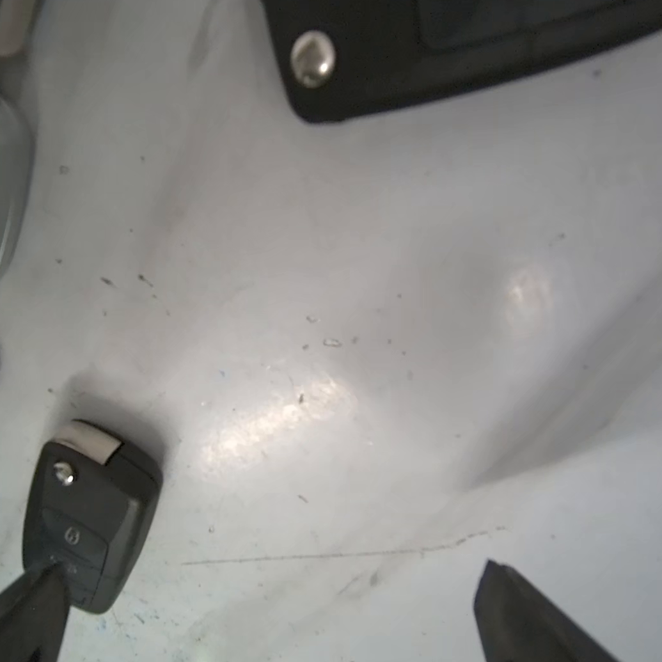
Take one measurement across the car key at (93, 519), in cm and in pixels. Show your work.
Real span: about 3.3 cm
Edge pixels: (29, 495), (144, 539)
Span in the image = sqrt((144 - 29)^2 + (539 - 495)^2) = 123 px
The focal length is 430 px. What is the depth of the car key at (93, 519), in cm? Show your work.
Depth = focal length * real span / span in the image = 430 * 3.3 / 123 = 11.5 cm
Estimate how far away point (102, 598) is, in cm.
12.7
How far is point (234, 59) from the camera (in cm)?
7.8
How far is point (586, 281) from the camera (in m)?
0.085
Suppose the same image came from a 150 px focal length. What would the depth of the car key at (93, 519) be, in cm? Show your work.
Depth = focal length * real span / span in the image = 150 * 3.3 / 123 = 4.0 cm
